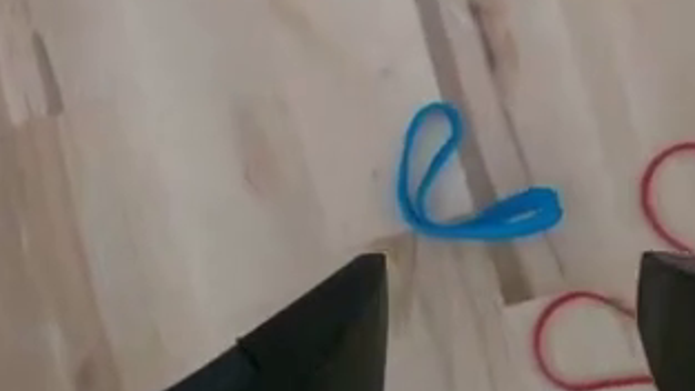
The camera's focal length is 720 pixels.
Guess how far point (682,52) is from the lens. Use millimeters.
Around 212mm.

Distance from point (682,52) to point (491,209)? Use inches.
approx 3.1in

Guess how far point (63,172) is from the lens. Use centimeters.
Looks like 23.8cm.

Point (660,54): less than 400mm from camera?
yes

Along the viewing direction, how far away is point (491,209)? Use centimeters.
About 21.9cm from the camera.

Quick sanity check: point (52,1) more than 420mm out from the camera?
no

